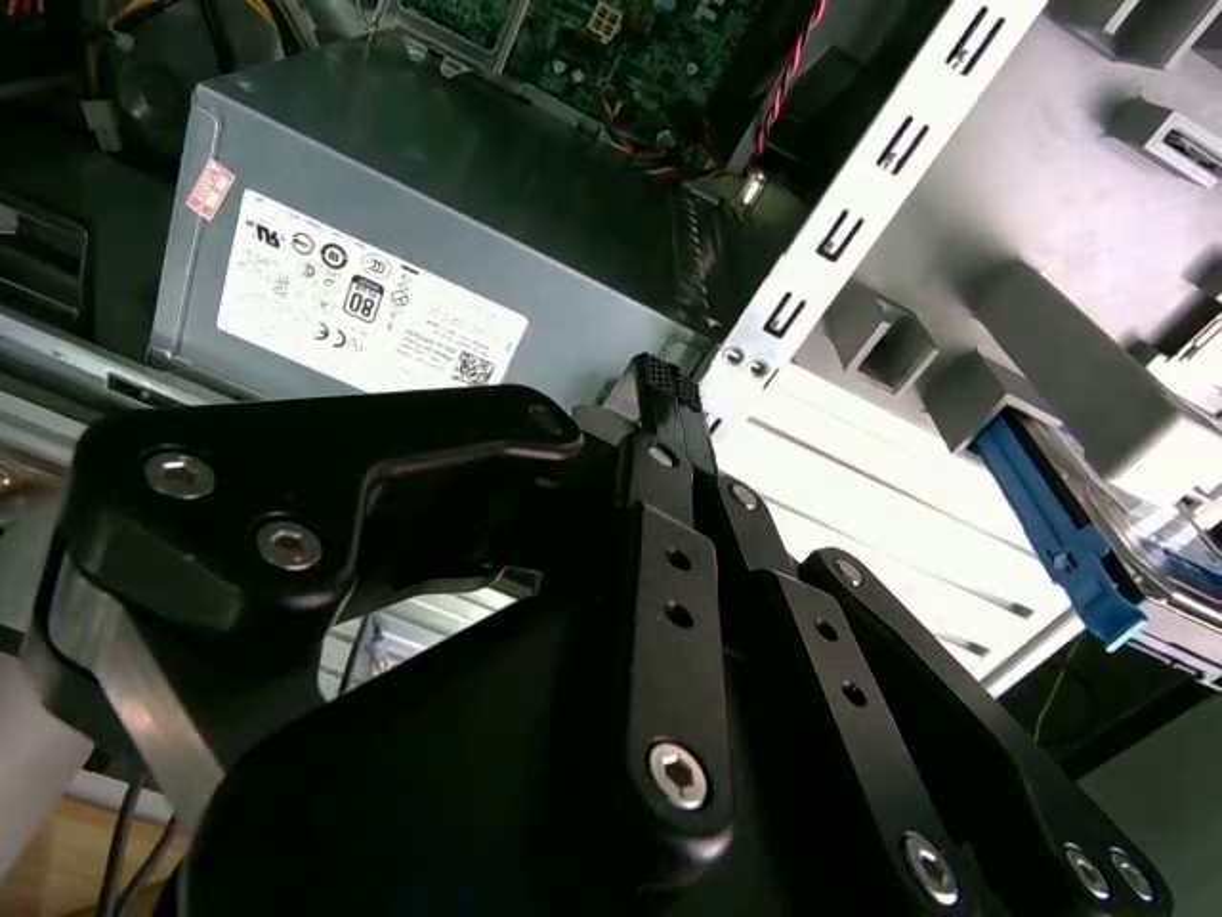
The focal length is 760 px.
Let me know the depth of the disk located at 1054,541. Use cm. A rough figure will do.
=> Roughly 28 cm from the viewpoint.
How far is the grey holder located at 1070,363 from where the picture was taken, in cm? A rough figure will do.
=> About 28 cm from the camera.
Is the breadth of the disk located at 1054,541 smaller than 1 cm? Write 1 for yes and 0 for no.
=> 0
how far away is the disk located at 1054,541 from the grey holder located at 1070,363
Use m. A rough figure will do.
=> Around 0.07 m.
